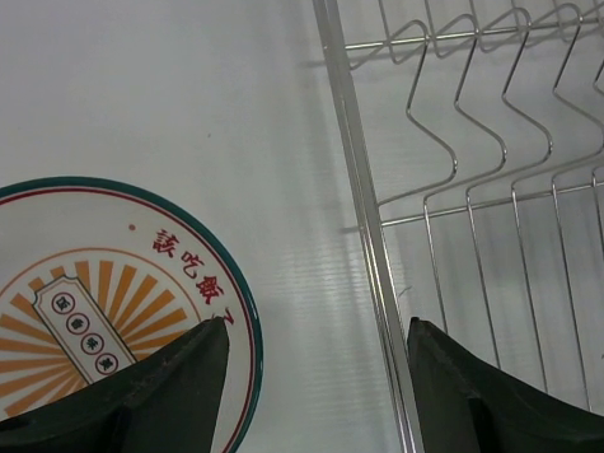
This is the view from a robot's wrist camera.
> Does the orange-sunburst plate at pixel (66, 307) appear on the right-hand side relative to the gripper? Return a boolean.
false
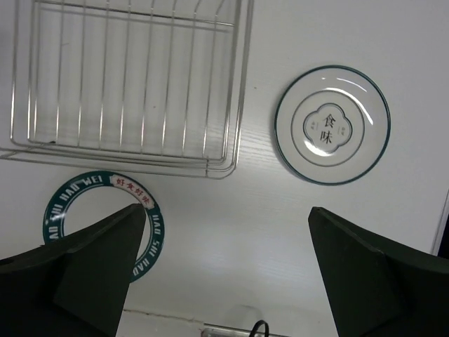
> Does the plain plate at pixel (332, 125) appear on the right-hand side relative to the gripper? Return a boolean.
true
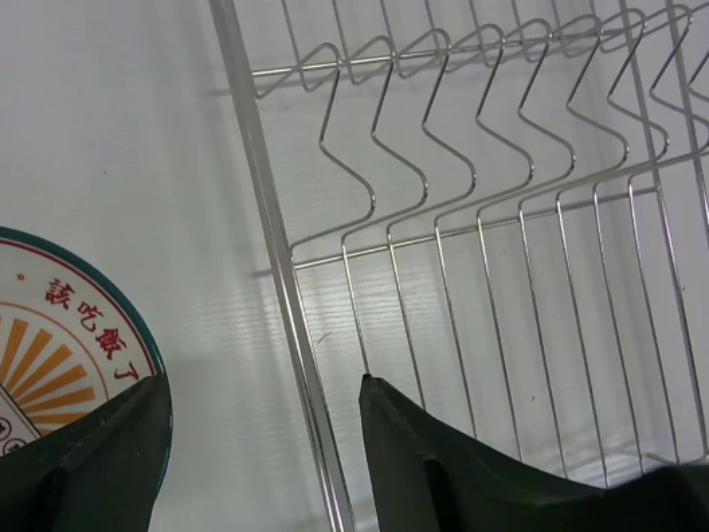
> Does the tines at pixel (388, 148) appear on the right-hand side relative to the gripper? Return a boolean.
true
